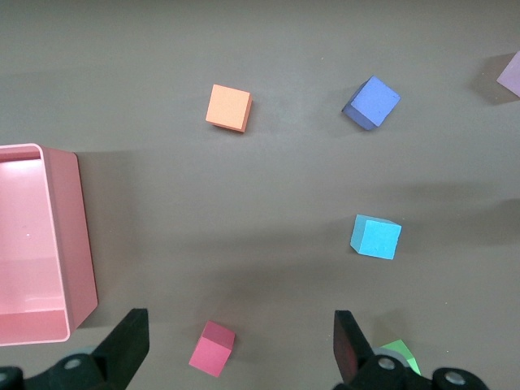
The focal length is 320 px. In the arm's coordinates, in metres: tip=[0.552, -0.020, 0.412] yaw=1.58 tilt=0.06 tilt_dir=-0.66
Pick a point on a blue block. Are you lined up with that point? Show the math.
Blue block: pixel (372, 101)
Where the gripper would land: (265, 202)
Error right in the image ~ 0.176 m
Error up in the image ~ 0.165 m
Image right, in the arm's axes = (cos(yaw), sin(yaw)) = (cos(1.58), sin(1.58)) = (-0.009, 1.000)
Image up, in the arm's axes = (-sin(yaw), cos(yaw)) = (-1.000, -0.009)
Move = error right * image right + error up * image up = 0.176 * (-0.009, 1.000) + 0.165 * (-1.000, -0.009) = (-0.167, 0.175) m
New position = tip + move = (0.552, -0.020) + (-0.167, 0.175) = (0.385, 0.155) m
Distance to move = sqrt((-0.167)**2 + 0.175**2) = 0.242 m
Lined up (within 0.02 m)? 0.242 >= 0.02, so no
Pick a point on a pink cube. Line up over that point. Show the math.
Pink cube: pixel (214, 347)
Where the gripper would land: (265, 202)
Error right in the image ~ -0.091 m
Error up in the image ~ -0.243 m
Image right, in the arm's axes = (cos(yaw), sin(yaw)) = (cos(1.58), sin(1.58)) = (-0.009, 1.000)
Image up, in the arm's axes = (-sin(yaw), cos(yaw)) = (-1.000, -0.009)
Move = error right * image right + error up * image up = -0.091 * (-0.009, 1.000) + (-0.243) * (-1.000, -0.009) = (0.244, -0.089) m
New position = tip + move = (0.552, -0.020) + (0.244, -0.089) = (0.796, -0.109) m
Distance to move = sqrt(0.244**2 + (-0.089)**2) = 0.260 m
Already lined up (within 0.02 m)? 0.260 >= 0.02, so no
